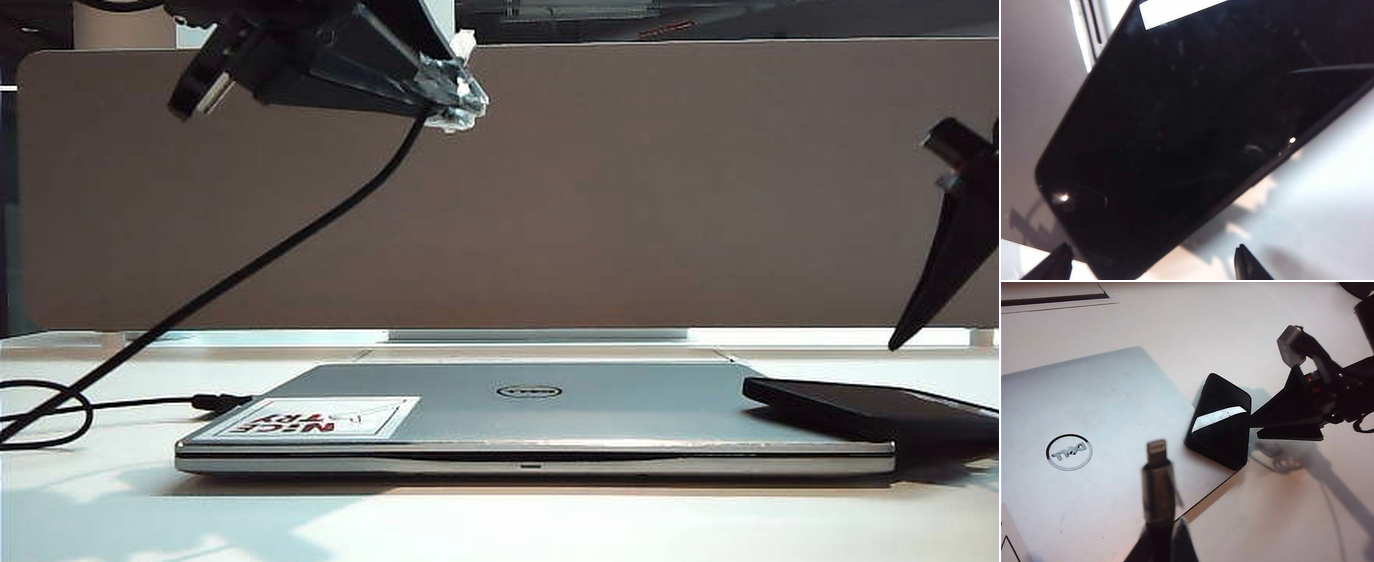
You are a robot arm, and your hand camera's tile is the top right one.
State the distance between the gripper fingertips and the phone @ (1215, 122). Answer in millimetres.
approximately 50 millimetres

